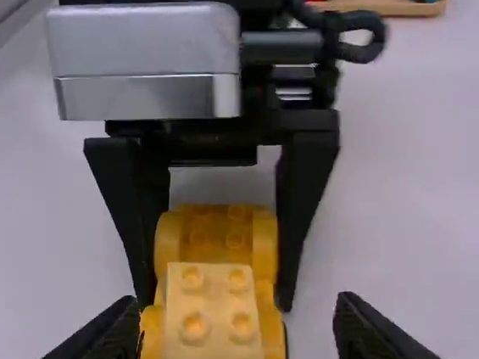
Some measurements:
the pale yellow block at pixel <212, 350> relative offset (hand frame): left: 8 mm / down: 16 mm / forward: 0 mm
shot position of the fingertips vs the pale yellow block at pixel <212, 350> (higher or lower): higher
